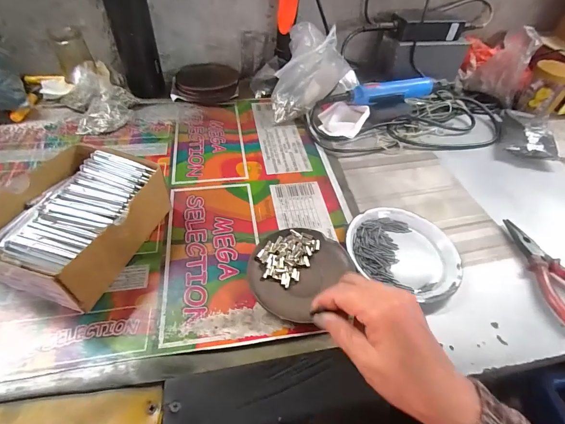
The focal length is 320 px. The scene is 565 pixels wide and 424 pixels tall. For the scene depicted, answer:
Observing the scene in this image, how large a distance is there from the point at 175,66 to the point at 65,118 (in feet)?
0.718

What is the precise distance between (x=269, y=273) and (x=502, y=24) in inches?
30.67

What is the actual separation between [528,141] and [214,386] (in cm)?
60.8

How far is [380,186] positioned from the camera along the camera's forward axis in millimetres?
476

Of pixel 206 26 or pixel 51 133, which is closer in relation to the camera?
pixel 51 133

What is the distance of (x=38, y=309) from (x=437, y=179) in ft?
1.758

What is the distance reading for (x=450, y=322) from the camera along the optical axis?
33.9 cm

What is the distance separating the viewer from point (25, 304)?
12.32 inches

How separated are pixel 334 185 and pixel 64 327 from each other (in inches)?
14.09

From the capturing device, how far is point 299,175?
0.473 m

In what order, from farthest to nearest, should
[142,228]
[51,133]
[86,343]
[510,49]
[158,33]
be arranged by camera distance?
[510,49] → [158,33] → [51,133] → [142,228] → [86,343]

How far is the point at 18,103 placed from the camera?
0.486m

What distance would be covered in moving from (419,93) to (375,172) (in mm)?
213

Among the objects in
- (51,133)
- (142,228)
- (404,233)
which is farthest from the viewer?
(51,133)

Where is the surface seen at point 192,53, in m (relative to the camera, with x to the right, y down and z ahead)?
(-0.174, -0.307, 0.611)

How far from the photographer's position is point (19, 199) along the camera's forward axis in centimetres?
33.0

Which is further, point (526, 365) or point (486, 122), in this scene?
point (486, 122)

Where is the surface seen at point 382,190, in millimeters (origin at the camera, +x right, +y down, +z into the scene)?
(149, -33, 470)

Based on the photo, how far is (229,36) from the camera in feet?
2.006

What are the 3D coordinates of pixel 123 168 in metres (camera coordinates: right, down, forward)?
(-0.181, -0.050, 0.358)

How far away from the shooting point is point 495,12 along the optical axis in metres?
0.683

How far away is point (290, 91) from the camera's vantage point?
21.76 inches

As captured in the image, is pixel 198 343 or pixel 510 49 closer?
pixel 198 343
